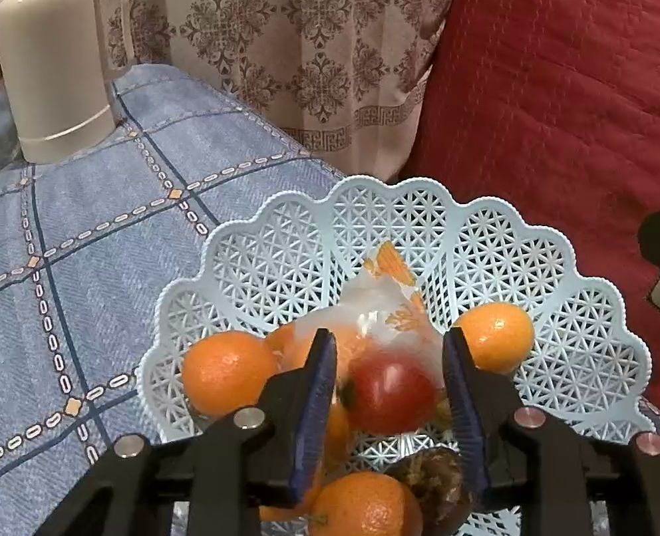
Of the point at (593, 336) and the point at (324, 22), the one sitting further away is the point at (324, 22).
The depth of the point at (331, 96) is 76.9 cm.
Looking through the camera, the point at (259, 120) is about 41.2 cm away.
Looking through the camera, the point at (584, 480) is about 5.6 cm away.
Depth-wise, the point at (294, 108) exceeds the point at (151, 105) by 36.8 cm.
